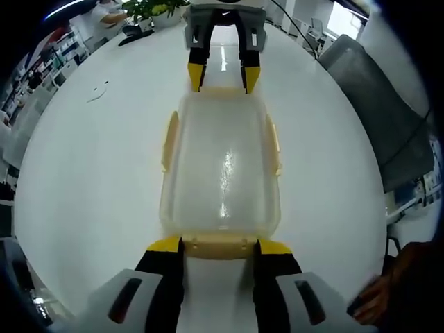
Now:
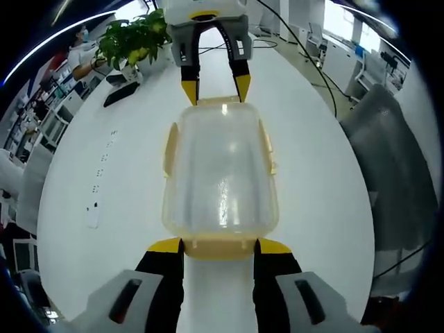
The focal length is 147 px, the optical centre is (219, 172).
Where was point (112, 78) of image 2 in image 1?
[129, 28]
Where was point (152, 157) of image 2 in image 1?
[170, 50]
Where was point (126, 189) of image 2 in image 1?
[143, 65]
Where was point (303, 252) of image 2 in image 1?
[297, 95]
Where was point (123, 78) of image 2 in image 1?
[138, 29]
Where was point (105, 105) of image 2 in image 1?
[119, 45]
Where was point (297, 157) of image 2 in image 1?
[281, 58]
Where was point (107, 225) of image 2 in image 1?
[113, 89]
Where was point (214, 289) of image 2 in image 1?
[218, 103]
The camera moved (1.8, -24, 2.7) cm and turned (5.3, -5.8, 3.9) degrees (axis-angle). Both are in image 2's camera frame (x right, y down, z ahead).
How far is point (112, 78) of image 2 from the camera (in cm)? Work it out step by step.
Same point in image 1: (129, 28)
Lens distortion: too large to triangulate
Estimated depth ≈ 44.0 cm
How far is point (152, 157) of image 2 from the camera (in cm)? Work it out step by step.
Same point in image 1: (170, 50)
Lens distortion: too large to triangulate
Estimated depth ≈ 26.8 cm
